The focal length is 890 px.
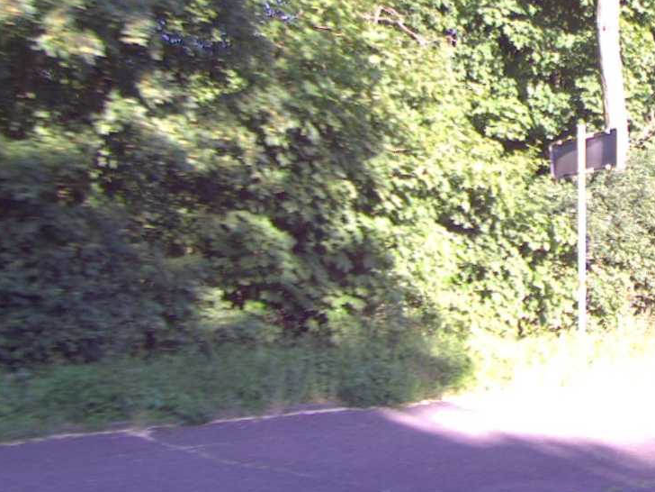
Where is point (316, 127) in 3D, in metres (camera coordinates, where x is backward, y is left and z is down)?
(-10.64, 0.11, -1.33)

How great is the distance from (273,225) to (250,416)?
245 cm

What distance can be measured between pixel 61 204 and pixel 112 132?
34.1 inches

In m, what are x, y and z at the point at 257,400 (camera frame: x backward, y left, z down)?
(-8.27, 0.62, 1.37)

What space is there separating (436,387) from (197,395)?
2.59 metres

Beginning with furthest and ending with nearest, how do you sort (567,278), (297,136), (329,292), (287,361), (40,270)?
(567,278) → (329,292) → (297,136) → (287,361) → (40,270)

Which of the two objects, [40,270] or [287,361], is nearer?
[40,270]

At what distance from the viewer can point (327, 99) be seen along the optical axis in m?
9.92

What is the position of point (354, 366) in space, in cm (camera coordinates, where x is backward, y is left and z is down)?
(-895, -28, 116)

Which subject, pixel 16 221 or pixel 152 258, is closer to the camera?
pixel 16 221

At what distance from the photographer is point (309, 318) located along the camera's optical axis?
11.1 m

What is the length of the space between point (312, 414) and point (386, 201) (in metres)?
3.39

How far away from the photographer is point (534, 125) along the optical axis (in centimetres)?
1735

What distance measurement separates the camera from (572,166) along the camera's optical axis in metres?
12.4

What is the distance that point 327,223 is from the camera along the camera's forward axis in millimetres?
10282

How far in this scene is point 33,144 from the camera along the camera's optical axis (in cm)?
781

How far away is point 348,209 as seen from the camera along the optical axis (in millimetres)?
10330

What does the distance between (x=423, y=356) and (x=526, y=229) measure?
3931mm

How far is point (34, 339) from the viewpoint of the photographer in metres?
8.27

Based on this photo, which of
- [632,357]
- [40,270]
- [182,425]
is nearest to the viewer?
[182,425]

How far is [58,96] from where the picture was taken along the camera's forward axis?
26.9ft

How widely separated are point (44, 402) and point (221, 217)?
3.31 metres

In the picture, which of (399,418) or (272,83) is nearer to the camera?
(399,418)
